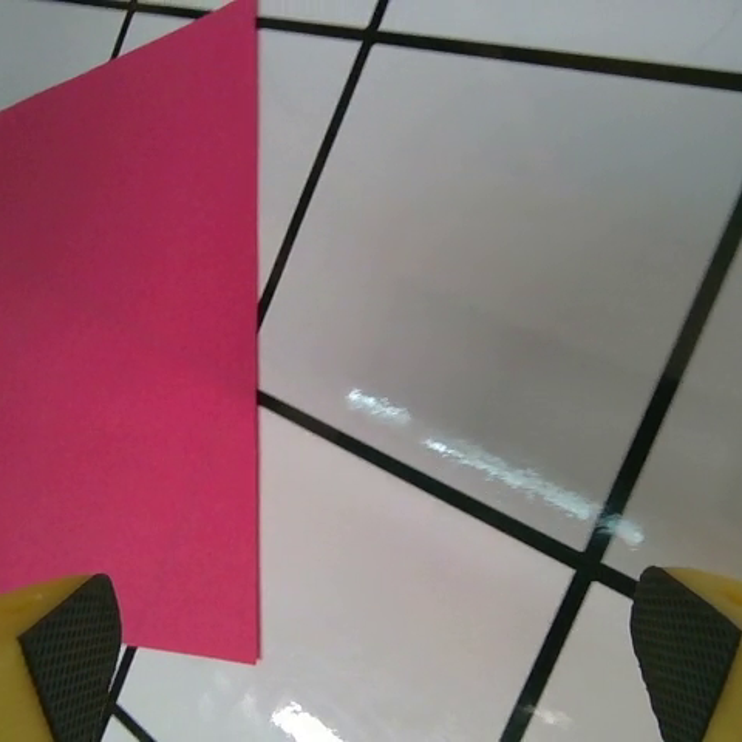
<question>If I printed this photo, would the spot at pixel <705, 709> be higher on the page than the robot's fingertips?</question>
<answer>no</answer>
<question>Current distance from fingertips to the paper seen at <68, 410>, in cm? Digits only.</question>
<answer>14</answer>
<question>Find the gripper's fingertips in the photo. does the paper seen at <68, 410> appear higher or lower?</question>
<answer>higher</answer>
